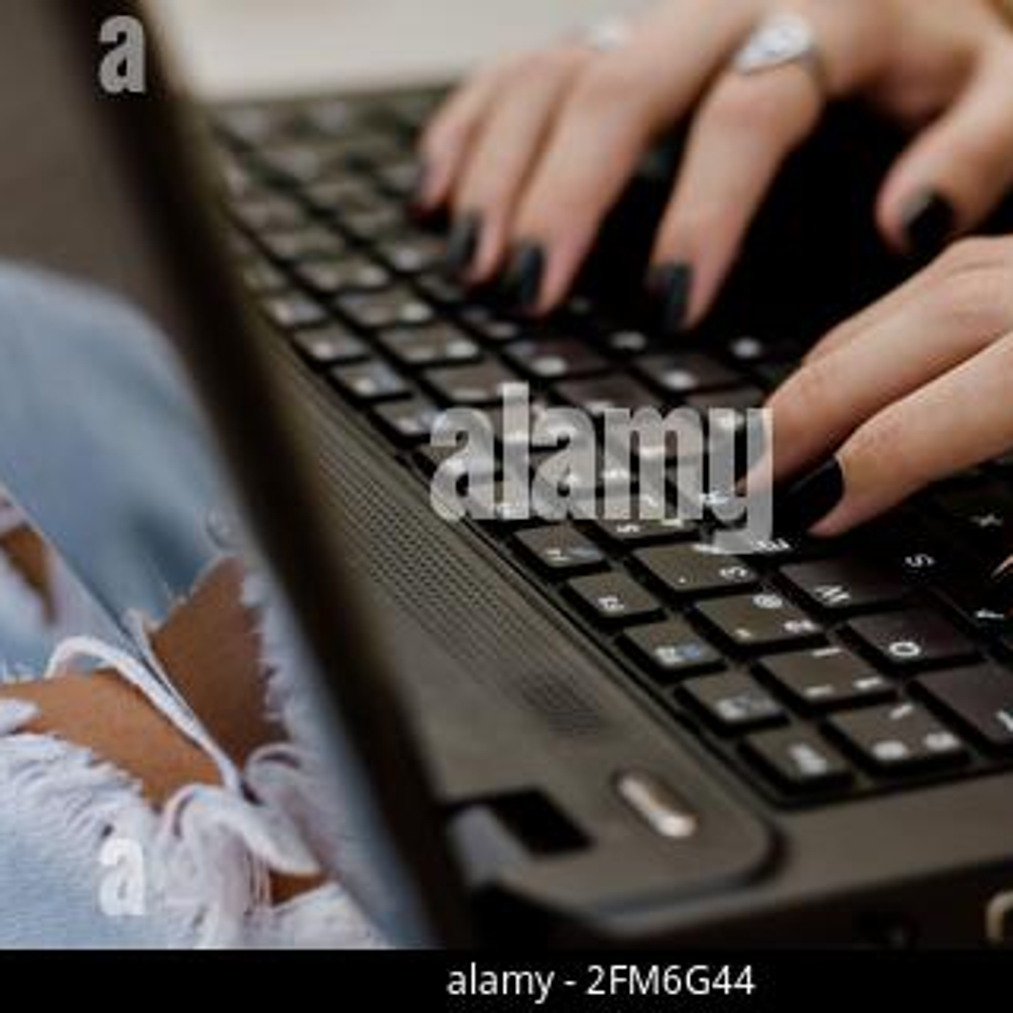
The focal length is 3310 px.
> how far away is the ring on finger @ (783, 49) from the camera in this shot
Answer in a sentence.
In camera coordinates, the ring on finger @ (783, 49) has a depth of 711 mm.
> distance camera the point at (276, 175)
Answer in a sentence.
Looking through the camera, the point at (276, 175) is about 749 mm away.
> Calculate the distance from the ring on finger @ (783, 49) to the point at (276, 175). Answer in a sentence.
The distance of the ring on finger @ (783, 49) from the point at (276, 175) is about 121 mm.
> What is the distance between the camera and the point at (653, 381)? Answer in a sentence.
In camera coordinates, the point at (653, 381) has a depth of 625 mm.
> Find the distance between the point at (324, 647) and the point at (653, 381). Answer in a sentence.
Between the point at (324, 647) and the point at (653, 381), the distance is 223 mm.
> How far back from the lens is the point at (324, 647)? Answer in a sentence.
The depth at the point at (324, 647) is 410 mm.
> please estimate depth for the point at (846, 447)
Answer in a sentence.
The point at (846, 447) has a depth from the camera of 549 mm.
